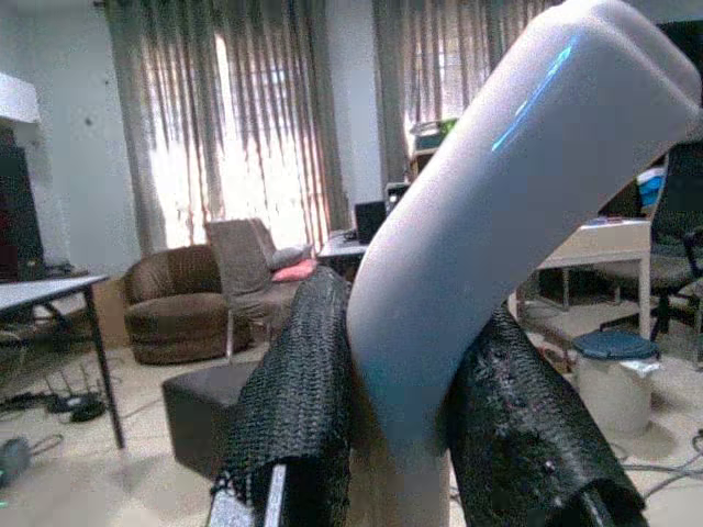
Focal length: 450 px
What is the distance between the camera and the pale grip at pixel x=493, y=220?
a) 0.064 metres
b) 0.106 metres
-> a)
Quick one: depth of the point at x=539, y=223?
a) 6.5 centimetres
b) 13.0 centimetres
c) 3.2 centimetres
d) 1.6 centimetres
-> a)
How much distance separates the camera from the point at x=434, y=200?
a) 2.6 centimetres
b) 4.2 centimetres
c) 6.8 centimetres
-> c)
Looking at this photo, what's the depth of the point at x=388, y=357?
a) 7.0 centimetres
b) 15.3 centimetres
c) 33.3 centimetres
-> a)
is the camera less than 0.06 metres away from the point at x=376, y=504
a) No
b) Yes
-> a)
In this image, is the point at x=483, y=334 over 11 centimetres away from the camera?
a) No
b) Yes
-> a)
